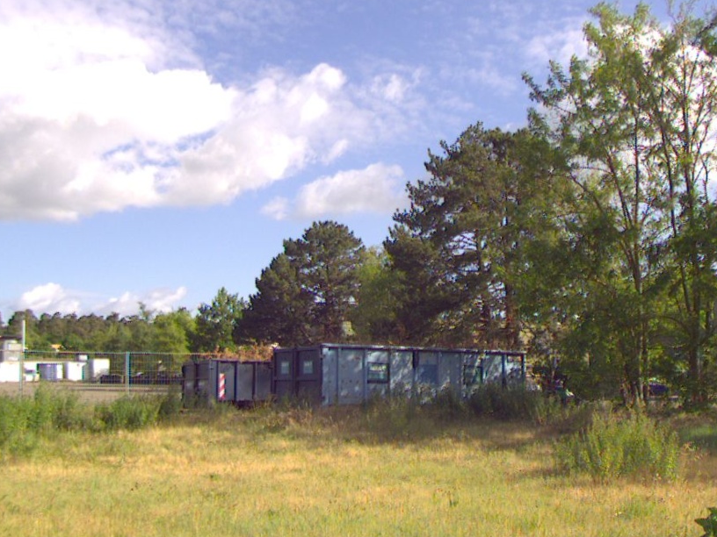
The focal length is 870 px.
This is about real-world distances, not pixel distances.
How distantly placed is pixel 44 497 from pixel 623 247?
55.5ft

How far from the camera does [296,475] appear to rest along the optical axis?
36.5 feet

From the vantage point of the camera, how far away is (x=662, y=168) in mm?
20761

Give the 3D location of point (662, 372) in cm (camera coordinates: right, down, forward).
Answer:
(668, 221, 1888)

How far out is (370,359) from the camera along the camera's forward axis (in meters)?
21.0

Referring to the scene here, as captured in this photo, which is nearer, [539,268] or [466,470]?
[466,470]

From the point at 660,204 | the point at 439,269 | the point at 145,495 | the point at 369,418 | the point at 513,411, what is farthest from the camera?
the point at 439,269

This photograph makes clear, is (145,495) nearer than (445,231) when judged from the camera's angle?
Yes

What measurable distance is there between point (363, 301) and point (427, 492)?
66501 mm

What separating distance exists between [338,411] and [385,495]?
8623 millimetres

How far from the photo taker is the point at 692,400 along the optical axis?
60.2 feet

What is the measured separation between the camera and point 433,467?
11.9 m

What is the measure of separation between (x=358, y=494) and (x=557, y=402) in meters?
11.4

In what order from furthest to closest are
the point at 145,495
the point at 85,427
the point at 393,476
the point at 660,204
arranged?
the point at 660,204 → the point at 85,427 → the point at 393,476 → the point at 145,495

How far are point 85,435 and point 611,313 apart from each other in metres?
11.2

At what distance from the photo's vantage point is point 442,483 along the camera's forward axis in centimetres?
1036

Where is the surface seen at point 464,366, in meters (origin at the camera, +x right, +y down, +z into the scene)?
(2.78, 2.49, 22.62)

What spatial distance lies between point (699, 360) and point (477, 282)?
3626cm

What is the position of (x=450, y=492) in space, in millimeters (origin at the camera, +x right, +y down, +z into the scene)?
(1008, 2364, 9313)

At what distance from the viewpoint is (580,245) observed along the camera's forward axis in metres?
19.1

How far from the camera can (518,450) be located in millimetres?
13228

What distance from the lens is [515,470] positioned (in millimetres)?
11549

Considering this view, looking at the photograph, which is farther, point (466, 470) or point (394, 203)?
point (394, 203)
